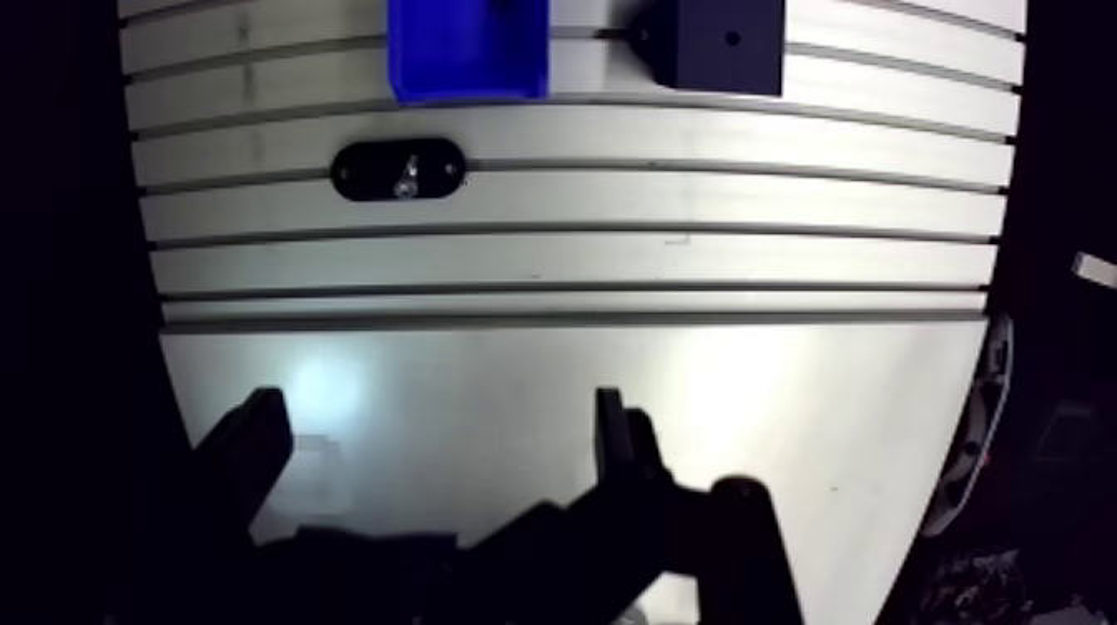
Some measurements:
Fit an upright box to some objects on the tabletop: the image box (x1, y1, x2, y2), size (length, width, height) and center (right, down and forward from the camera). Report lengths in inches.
- black oval plate: [331, 138, 467, 201], [4.0, 1.7, 0.7], [-4.7, -4.3, 18.2] in

